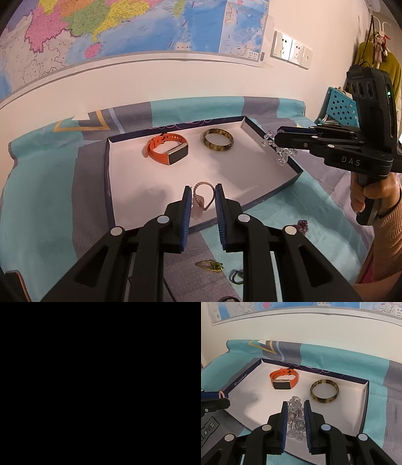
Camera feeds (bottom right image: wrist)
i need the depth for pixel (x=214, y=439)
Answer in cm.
19.0 centimetres
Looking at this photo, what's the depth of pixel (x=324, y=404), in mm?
238 millimetres
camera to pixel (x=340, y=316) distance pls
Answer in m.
0.254 metres
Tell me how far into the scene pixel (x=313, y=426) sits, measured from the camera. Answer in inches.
3.4 inches
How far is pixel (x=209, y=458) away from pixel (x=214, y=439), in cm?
21.3 centimetres
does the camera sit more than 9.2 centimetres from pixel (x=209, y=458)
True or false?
false
